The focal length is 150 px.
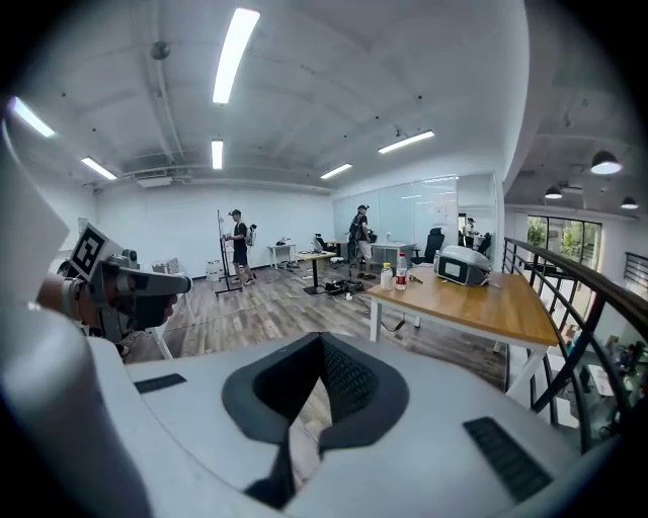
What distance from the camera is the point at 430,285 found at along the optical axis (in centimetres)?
91.3

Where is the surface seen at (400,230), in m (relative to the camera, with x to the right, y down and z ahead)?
(2.208, -0.787, 4.096)

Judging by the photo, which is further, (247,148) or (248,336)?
(247,148)

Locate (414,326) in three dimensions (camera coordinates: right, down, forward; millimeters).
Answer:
(1114, 844, 1621)

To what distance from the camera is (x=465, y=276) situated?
798mm

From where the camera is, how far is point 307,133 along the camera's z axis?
3.407m

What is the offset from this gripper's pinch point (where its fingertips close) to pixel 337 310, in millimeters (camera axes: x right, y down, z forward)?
(219, 741, 2123)

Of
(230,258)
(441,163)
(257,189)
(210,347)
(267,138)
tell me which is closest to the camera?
(210,347)

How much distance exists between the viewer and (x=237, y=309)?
232.0 cm

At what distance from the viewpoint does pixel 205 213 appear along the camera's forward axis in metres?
3.929

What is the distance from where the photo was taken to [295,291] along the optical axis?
9.918 feet

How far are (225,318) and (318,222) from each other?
4.934 m

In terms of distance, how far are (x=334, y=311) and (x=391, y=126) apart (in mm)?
4224

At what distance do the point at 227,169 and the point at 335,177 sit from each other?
4077 millimetres

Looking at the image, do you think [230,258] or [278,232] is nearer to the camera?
[230,258]

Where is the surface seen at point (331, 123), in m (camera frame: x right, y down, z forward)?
(0.199, -3.331, 3.094)

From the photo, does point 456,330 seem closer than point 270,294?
Yes

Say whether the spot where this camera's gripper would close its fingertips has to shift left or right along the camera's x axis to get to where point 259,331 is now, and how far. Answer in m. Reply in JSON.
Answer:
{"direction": "left", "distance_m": 0.798}

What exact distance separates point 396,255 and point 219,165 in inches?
207.58

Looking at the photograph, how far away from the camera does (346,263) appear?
5.310 metres

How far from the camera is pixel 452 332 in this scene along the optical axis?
1356 millimetres

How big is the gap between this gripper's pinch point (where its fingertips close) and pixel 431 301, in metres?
0.863

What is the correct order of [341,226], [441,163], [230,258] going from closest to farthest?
[441,163] < [230,258] < [341,226]

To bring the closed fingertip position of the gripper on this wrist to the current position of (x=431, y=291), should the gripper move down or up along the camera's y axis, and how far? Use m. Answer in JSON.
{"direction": "down", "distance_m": 0.160}

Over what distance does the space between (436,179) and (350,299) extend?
3611 mm

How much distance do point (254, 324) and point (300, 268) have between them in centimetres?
311.9

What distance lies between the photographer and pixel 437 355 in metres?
1.107
